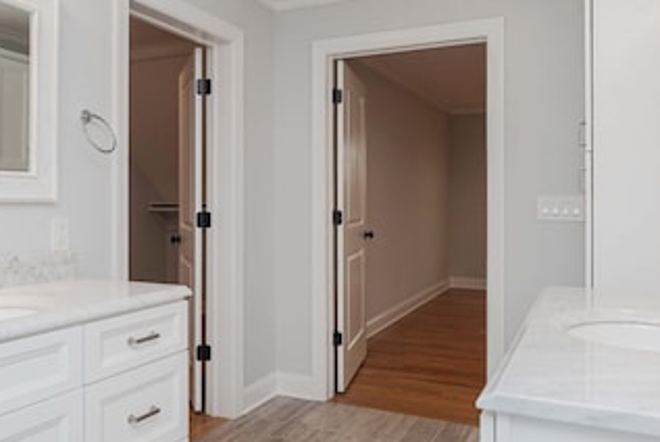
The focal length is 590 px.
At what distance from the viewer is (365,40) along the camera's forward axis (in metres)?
3.30

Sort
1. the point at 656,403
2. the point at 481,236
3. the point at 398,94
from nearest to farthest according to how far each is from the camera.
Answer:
the point at 656,403 → the point at 398,94 → the point at 481,236

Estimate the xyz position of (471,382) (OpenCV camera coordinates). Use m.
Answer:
(0.88, 1.01, 3.90)

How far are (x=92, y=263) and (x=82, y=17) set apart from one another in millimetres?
920

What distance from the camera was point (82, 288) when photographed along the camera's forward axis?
1.83 metres

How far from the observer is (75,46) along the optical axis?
2096 millimetres

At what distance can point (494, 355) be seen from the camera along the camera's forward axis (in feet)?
10.00

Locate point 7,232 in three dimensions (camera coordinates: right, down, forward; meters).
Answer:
(-1.05, 0.04, 1.85)

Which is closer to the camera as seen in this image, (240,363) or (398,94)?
(240,363)

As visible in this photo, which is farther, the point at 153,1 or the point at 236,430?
the point at 236,430

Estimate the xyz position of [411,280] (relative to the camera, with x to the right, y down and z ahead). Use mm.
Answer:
(817, 603, 6285)

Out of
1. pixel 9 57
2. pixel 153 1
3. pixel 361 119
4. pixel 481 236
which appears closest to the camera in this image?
pixel 9 57

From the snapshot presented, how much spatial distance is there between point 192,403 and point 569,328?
7.75 feet

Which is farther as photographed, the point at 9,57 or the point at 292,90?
the point at 292,90

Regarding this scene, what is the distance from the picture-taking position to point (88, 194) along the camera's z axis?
217 cm

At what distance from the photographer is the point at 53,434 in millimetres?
1431

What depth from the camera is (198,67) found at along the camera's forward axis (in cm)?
312

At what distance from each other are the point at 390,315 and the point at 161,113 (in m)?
2.78

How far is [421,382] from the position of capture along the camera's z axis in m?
3.87

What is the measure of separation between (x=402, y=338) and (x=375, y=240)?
0.86m

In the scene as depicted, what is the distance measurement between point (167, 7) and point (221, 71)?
57 centimetres

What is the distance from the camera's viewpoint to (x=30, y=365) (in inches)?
53.8

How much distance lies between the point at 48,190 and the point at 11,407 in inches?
34.7
